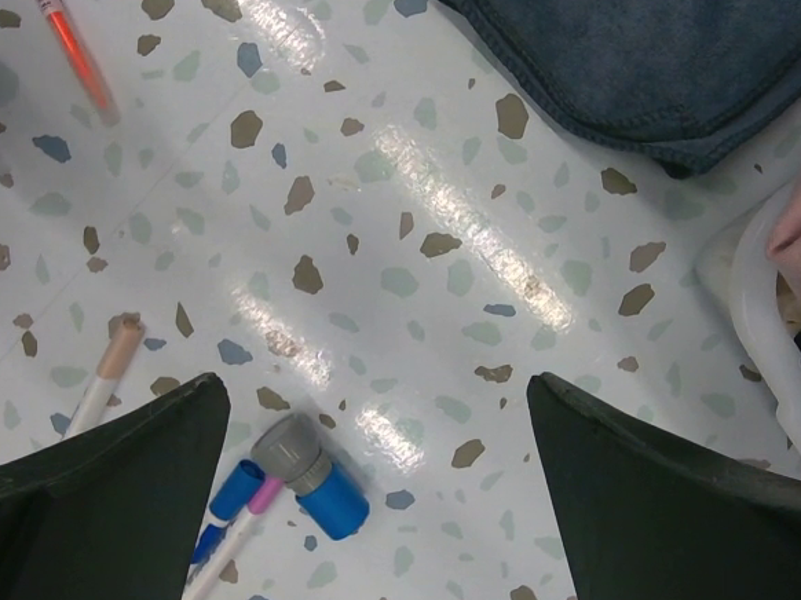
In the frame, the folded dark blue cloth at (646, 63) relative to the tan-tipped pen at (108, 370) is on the right.
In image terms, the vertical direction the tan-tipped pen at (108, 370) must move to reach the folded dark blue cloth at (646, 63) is up.
